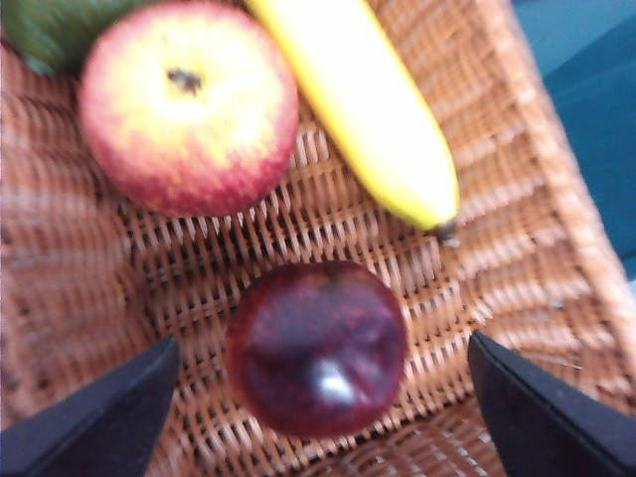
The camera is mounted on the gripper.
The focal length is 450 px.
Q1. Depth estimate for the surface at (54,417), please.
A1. 8.2 centimeters.

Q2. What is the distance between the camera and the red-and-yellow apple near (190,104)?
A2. 13.1 centimeters.

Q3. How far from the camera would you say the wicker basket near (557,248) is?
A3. 16.2 centimeters.

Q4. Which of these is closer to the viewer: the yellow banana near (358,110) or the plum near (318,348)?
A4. The plum.

